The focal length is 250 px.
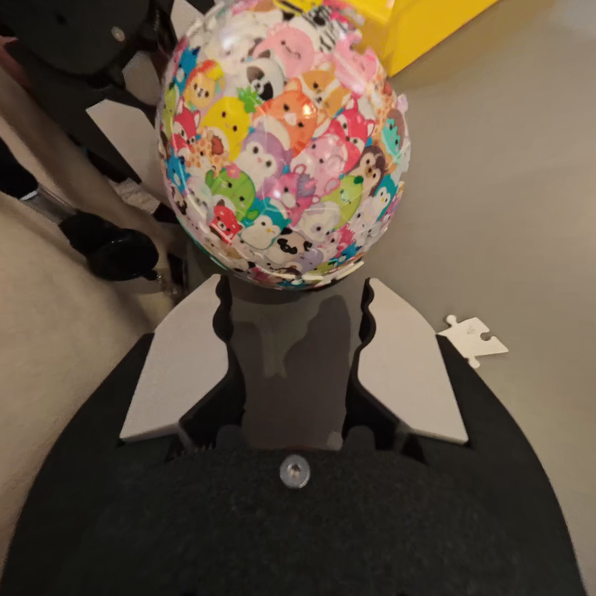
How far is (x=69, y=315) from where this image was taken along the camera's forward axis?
0.438ft

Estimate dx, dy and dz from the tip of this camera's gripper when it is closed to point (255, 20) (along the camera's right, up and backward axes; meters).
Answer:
(-0.013, 0.075, 0.065)

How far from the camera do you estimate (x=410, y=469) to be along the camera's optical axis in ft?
0.163

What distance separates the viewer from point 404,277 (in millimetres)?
181

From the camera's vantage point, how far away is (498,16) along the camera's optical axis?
0.792 ft

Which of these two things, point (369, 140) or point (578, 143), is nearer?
point (369, 140)

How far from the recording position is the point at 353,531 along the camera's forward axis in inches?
1.65

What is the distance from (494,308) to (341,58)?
0.165 m

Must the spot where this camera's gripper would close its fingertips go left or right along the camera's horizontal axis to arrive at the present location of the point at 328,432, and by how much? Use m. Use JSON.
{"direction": "right", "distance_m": 0.020}

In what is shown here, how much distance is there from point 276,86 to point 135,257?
4.90 inches

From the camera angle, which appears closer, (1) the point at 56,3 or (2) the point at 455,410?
(2) the point at 455,410

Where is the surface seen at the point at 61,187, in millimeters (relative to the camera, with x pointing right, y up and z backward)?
(-163, 76, -172)

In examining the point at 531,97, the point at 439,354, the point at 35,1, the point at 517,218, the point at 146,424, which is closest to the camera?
the point at 146,424

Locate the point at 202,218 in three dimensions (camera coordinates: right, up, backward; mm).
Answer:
(-38, 31, -99)

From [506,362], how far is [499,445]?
4.96 inches

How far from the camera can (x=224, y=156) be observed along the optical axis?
0.084 m

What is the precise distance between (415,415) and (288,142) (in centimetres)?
8.7

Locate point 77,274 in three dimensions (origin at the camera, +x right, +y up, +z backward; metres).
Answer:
(-0.128, 0.014, -0.145)

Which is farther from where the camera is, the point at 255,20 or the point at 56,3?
the point at 56,3

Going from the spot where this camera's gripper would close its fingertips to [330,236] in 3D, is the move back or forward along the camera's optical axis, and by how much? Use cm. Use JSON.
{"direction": "back", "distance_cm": 4.5}

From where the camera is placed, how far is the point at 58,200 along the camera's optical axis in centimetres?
12.4

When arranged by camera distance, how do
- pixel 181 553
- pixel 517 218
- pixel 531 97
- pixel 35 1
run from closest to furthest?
pixel 181 553 < pixel 35 1 < pixel 517 218 < pixel 531 97

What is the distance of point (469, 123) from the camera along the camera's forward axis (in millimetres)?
211

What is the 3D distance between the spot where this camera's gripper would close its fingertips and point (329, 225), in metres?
0.053

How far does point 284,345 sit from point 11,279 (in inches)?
5.75

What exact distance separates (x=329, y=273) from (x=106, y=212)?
0.189m

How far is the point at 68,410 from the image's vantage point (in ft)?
0.389
